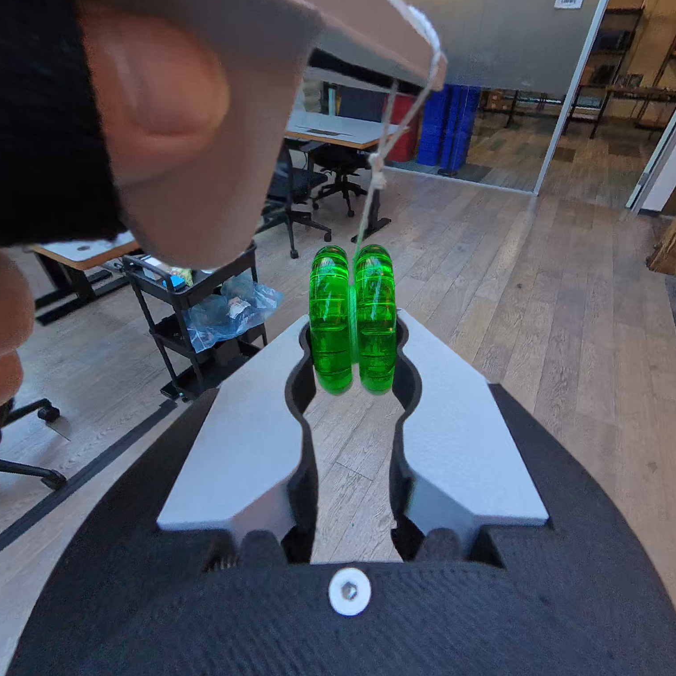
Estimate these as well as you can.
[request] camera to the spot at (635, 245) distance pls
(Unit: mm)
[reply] 2919 mm
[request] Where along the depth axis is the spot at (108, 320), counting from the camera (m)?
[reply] 2.148 m
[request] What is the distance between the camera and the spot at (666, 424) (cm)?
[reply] 152.4 cm
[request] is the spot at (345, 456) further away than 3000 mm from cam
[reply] no
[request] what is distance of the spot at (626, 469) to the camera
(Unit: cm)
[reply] 136.1 cm
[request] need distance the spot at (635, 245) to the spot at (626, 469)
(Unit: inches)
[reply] 97.1 in
